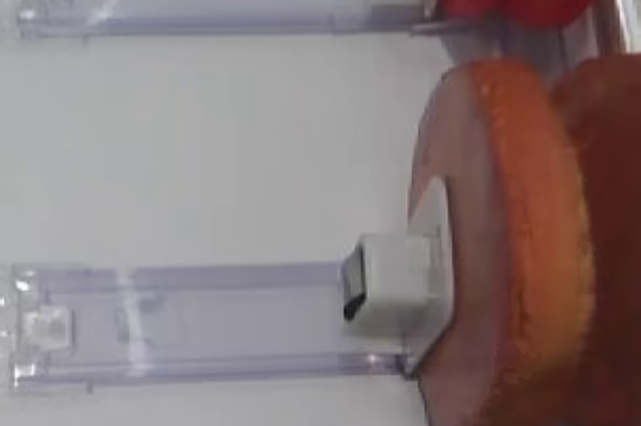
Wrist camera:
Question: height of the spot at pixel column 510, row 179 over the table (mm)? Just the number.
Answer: 97

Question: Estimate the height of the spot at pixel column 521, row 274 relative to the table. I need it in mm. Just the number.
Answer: 95

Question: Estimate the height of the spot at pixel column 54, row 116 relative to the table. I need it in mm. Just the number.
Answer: 0

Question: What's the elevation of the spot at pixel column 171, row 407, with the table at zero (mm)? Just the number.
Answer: 0

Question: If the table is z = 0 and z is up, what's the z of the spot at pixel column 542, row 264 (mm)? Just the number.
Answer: 97

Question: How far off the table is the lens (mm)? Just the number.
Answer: 286

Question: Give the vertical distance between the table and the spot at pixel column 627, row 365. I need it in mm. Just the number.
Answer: 60

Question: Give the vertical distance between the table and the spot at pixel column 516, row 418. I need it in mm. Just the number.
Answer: 68

